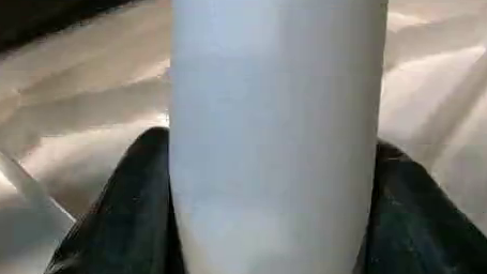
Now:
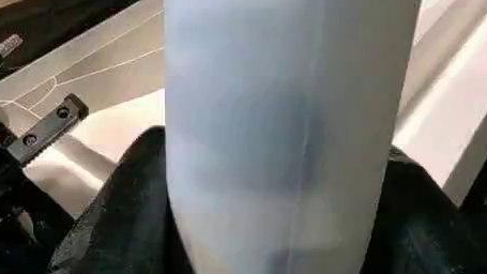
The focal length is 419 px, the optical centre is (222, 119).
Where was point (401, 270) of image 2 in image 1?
on the gripper
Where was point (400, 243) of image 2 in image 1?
on the gripper
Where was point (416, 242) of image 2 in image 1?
on the gripper
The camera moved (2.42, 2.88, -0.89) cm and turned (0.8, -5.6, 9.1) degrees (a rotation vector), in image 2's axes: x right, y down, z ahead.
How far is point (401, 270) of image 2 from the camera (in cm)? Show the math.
Match in image 1: it moves with the camera, so can't triangulate
Estimated depth ≈ 6.3 cm
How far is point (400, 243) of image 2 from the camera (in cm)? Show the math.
Match in image 1: it moves with the camera, so can't triangulate
Estimated depth ≈ 6.3 cm
